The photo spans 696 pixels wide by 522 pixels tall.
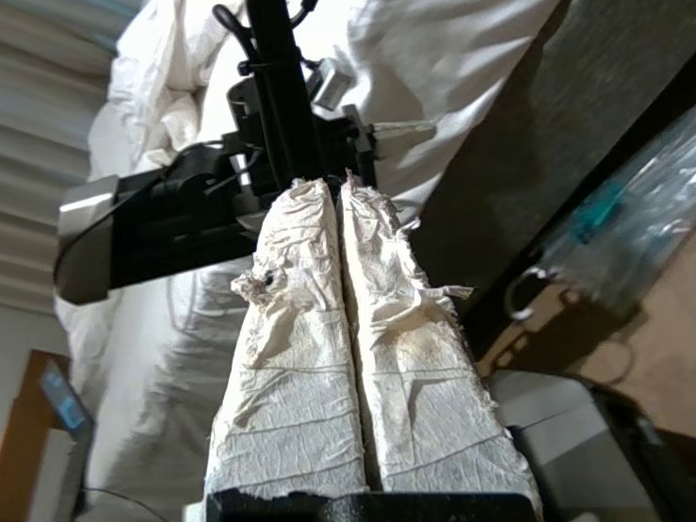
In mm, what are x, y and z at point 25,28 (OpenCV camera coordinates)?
(-1199, -866, 2117)

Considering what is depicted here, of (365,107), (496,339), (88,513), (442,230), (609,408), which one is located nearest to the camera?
(609,408)

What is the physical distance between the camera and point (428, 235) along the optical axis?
97.0 centimetres

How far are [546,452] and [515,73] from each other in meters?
0.468

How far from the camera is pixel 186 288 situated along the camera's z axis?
1074 mm

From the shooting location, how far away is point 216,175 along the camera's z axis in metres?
0.656

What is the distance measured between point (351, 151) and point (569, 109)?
0.371 meters

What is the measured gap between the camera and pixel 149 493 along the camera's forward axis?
153.6 cm

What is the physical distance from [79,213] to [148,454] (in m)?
0.915

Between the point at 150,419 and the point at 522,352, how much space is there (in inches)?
30.91

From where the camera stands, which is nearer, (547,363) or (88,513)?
(547,363)

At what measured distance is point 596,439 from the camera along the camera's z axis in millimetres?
626

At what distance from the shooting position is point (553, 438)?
0.670 meters

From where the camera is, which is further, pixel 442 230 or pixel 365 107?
pixel 442 230

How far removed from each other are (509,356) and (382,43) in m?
0.636

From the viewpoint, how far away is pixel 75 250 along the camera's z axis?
658mm

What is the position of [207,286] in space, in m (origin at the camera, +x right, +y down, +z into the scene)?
(-0.237, 0.044, 1.007)

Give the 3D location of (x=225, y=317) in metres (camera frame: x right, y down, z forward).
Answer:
(-0.214, 0.098, 1.048)

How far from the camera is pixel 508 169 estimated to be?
35.82 inches

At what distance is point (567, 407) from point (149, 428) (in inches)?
38.00

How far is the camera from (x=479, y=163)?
2.932 ft

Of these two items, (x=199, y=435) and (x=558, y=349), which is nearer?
(x=558, y=349)

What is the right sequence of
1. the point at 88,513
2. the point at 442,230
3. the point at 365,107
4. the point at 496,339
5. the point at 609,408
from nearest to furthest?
the point at 609,408, the point at 365,107, the point at 442,230, the point at 496,339, the point at 88,513
